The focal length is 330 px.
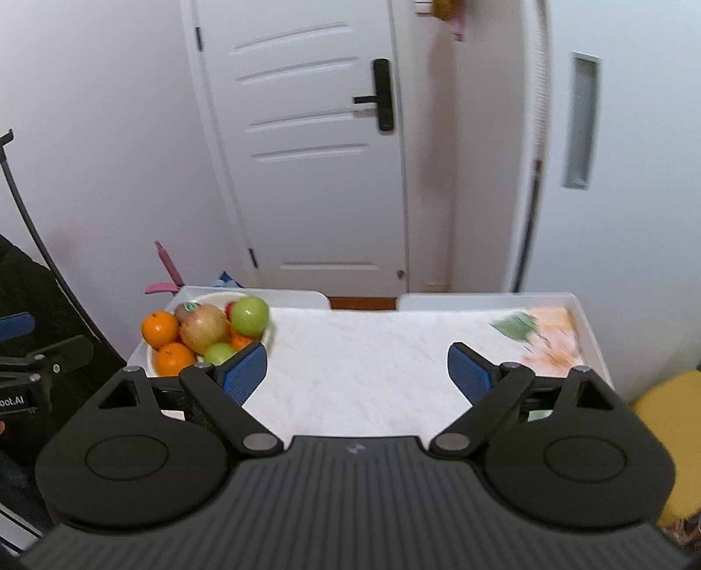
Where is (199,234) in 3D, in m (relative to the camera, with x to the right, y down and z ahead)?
(-0.645, -0.155, 1.250)

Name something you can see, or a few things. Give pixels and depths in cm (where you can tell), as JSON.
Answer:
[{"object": "yellow seat", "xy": [666, 421]}, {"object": "pale cloth", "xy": [373, 351], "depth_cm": 43.0}, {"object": "bowl", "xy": [268, 336]}, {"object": "top green apple", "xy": [250, 316], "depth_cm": 40.9}]

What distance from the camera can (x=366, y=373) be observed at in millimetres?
402

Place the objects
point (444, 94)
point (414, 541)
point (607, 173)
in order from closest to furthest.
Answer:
point (414, 541)
point (607, 173)
point (444, 94)

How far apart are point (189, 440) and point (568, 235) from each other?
54.0 centimetres

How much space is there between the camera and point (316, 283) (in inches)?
64.49

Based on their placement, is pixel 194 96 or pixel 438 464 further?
pixel 194 96

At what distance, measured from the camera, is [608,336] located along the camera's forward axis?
55.1 cm

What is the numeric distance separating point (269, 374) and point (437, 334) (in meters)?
0.236

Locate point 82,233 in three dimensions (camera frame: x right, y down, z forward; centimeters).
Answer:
(-76.3, -10.8, 67.5)

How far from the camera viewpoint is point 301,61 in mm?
1010

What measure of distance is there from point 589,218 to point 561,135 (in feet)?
0.480

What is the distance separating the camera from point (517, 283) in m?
0.514

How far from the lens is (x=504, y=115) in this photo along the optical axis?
438mm

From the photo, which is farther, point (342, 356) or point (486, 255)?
point (486, 255)

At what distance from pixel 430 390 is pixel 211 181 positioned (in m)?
1.295

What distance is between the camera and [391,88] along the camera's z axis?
3.334ft

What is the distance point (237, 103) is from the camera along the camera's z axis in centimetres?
113.7
